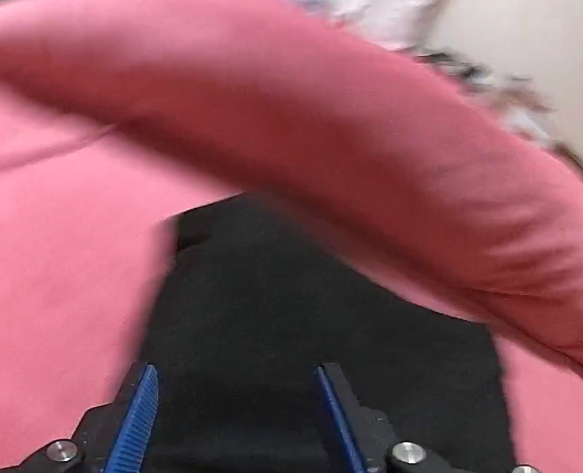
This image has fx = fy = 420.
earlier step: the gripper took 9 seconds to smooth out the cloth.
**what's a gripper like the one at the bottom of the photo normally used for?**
it's normally used for grabbing and holding things so they can be picked up or moved.

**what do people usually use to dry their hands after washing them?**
a towel

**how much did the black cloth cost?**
i can't tell what the black cloth cost from a photo.

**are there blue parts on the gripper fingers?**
yes, there are

**What is the direct line distance between the long pink bolster at (339, 143) and the spot at (305, 331) in centimetres? Leave out the unit.**
24.1

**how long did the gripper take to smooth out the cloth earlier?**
it took 9 seconds to smooth out the cloth.

